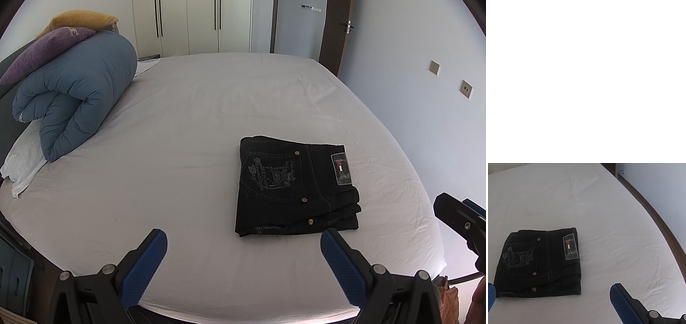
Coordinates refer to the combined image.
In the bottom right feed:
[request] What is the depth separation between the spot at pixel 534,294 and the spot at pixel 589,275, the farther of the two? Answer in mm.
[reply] 81 mm.
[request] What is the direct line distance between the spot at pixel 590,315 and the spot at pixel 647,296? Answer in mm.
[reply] 181 mm.
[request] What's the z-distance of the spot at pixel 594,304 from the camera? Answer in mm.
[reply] 348 mm.
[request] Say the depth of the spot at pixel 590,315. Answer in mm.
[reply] 325 mm.
